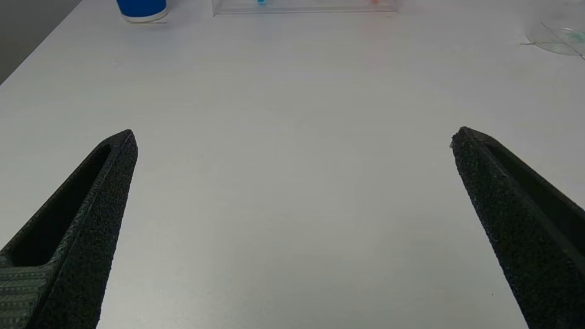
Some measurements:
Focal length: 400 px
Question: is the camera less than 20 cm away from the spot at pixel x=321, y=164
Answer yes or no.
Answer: No.

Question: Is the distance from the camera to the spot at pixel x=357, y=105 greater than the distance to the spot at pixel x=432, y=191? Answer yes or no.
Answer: Yes.

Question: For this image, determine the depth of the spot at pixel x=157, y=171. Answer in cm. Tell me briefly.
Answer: About 30.6 cm.

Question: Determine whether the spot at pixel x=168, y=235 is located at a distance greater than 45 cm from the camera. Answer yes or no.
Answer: No.

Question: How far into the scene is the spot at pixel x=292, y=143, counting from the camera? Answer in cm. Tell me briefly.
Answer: It's 33.2 cm away.

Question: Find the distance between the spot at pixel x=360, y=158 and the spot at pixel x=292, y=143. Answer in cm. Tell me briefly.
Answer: Straight line: 5.7 cm.

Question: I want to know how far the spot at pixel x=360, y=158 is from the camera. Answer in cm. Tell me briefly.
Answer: Estimated at 32.0 cm.

